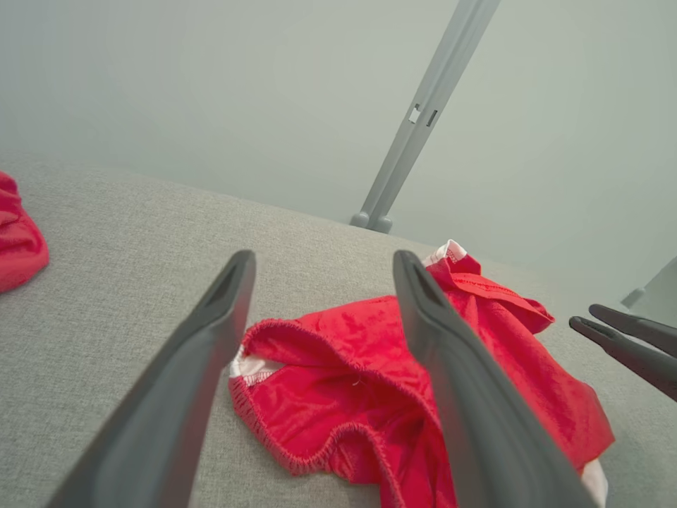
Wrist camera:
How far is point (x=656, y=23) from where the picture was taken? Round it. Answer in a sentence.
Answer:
I'd estimate 66 cm.
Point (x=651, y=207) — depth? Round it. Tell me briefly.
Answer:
Around 96 cm.
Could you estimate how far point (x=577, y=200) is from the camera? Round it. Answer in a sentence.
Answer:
I'd estimate 90 cm.
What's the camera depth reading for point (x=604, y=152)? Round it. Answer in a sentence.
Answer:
The depth is 83 cm.
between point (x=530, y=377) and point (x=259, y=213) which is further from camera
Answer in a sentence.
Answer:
Point (x=259, y=213) is the more distant one.
